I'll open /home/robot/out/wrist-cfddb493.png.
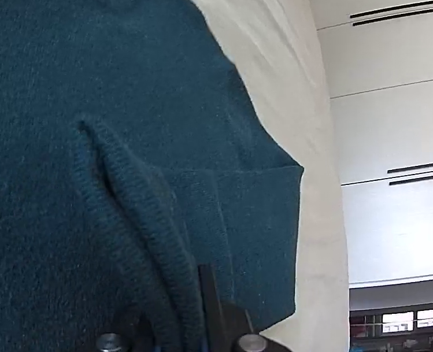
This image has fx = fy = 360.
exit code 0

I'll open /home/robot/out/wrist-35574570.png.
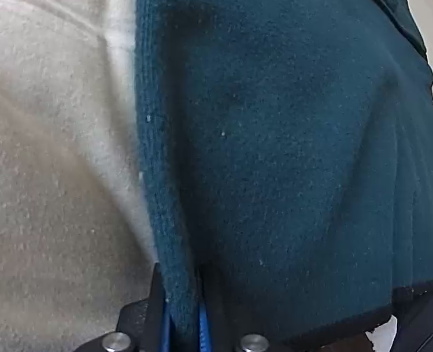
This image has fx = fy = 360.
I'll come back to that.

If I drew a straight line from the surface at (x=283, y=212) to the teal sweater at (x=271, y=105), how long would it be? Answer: About 0.04 meters apart.
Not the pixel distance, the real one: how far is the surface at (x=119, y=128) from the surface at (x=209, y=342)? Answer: It comes to 0.06 meters.
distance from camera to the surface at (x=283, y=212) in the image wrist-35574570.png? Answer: Close to 0.14 meters.
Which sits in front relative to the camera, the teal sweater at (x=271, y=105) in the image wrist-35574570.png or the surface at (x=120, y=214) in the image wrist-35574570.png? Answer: That's the surface at (x=120, y=214) in the image wrist-35574570.png.
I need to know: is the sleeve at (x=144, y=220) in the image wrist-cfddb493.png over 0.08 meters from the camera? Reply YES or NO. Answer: YES
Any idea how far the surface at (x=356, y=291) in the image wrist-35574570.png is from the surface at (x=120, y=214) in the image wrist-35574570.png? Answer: About 0.13 meters apart.
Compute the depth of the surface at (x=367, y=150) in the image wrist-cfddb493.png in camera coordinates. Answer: Roughly 1.55 meters.
